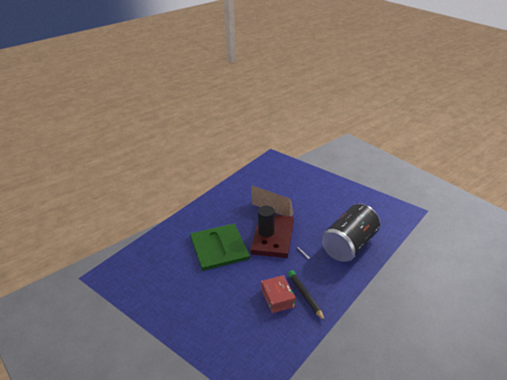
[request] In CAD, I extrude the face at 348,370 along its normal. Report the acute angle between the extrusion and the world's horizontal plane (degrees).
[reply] around 90 deg
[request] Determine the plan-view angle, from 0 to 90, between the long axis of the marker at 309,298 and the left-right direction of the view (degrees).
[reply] around 66 deg
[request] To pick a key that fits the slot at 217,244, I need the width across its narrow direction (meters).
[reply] around 0.02 m
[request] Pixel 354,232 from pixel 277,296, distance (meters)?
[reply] around 0.20 m
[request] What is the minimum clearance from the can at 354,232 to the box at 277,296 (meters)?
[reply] around 0.11 m
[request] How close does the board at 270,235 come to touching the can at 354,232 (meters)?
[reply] around 0.06 m
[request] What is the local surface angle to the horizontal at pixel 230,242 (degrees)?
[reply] around 0 deg
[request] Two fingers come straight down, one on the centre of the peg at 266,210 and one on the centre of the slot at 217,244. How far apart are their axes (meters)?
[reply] around 0.10 m
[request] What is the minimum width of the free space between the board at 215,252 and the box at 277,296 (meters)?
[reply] around 0.08 m
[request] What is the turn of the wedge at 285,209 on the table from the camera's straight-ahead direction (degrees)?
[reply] around 57 deg
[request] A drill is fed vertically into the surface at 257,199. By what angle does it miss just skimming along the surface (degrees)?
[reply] around 0 deg
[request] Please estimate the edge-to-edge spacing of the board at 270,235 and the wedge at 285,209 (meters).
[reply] around 0.01 m
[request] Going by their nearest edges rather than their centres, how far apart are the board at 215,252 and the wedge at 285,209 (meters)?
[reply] around 0.09 m
